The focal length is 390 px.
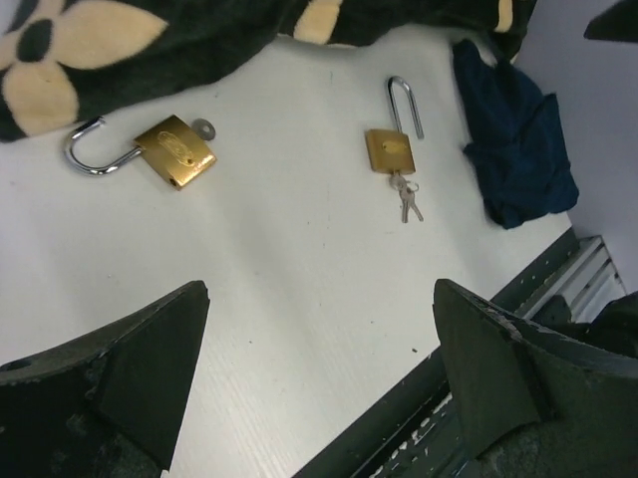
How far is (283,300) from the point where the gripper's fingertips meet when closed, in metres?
0.180

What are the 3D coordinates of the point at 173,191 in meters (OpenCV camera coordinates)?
(-0.115, -0.036, 0.296)

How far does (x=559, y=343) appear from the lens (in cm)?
8.6

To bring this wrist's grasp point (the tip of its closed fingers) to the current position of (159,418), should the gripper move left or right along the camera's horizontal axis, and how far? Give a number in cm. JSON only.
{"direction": "left", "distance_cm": 4.3}

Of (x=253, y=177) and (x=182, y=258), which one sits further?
(x=253, y=177)

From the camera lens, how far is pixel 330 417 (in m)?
0.321

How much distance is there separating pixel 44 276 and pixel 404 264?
308 millimetres

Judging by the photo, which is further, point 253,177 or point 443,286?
point 253,177

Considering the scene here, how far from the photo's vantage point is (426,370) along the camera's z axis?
395 mm

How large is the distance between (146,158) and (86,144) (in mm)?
39

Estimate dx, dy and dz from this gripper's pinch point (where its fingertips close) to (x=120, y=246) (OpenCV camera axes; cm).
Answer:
(-13.9, -1.4, 11.8)

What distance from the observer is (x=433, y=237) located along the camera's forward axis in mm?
443

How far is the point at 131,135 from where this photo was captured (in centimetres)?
28.9

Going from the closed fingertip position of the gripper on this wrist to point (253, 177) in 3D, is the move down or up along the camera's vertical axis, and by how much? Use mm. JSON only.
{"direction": "up", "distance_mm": 72}

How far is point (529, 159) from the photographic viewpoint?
508 millimetres

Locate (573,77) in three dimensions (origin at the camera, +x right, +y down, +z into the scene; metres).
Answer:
(0.401, -0.260, 0.621)

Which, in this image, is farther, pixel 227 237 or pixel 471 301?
pixel 227 237

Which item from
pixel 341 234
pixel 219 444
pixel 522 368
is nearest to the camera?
pixel 522 368

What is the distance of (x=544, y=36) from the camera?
629 millimetres

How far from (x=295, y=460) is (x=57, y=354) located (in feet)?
0.857

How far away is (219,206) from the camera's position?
31.4cm

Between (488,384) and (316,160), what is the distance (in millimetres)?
306

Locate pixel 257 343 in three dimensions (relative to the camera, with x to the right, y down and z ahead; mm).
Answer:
(-52, 82, 303)

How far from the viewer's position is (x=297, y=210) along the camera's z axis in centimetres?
35.3

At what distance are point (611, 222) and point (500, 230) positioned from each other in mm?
290

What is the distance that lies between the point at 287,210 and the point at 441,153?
0.800 ft

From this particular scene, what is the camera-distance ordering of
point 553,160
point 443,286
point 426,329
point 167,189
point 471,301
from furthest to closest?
point 553,160
point 426,329
point 167,189
point 443,286
point 471,301
